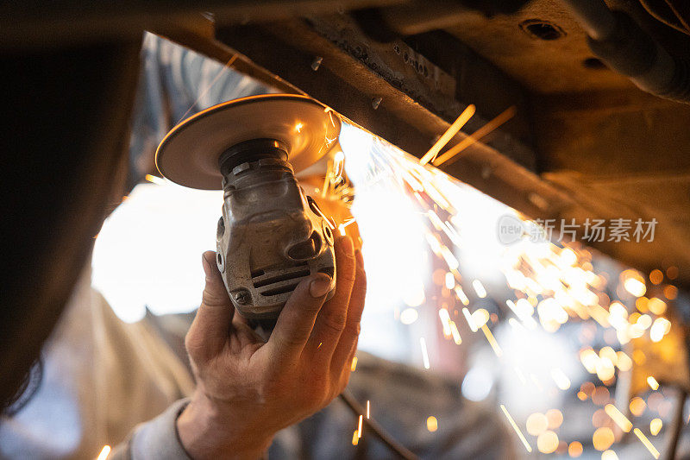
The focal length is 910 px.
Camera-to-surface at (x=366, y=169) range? Around 862 millimetres.
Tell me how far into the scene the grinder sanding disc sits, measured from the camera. Around 602 millimetres.
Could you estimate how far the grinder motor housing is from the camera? Around 600 millimetres.
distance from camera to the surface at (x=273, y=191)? Around 600 millimetres.
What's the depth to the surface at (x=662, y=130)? Around 686 millimetres.
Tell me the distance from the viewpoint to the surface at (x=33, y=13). Around 393 millimetres.
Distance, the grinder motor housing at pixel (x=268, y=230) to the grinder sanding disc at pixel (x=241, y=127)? Around 71 millimetres.
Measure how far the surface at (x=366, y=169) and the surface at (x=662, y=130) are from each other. Around 281 millimetres.
